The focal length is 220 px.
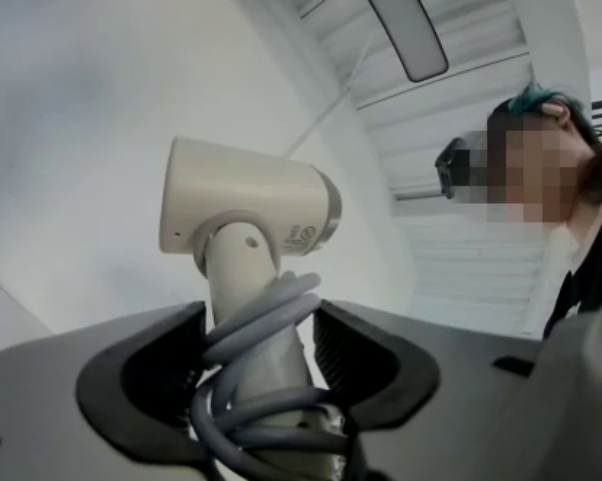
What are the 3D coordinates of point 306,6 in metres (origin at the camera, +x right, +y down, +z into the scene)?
(0.106, -1.427, 0.908)

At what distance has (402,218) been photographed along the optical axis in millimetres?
1694

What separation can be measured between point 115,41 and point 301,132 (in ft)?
2.78

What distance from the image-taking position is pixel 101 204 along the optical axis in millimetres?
428

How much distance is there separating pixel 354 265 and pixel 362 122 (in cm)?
96.6

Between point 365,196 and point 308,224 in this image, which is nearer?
point 308,224

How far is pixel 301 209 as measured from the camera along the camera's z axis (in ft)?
0.38

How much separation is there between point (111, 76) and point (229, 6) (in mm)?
704

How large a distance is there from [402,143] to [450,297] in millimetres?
1460

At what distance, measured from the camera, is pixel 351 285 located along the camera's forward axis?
1242mm

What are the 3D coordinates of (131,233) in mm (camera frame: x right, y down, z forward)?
(-458, -3, 495)

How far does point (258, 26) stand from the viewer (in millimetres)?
752

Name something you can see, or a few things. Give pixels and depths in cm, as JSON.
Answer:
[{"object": "hair dryer", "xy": [247, 209], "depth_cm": 10.5}]

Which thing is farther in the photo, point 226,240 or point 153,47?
point 153,47

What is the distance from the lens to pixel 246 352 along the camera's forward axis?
3.04 inches

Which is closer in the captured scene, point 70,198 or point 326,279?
point 70,198

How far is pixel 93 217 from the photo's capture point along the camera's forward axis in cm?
41.8

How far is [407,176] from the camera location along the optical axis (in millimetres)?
1603
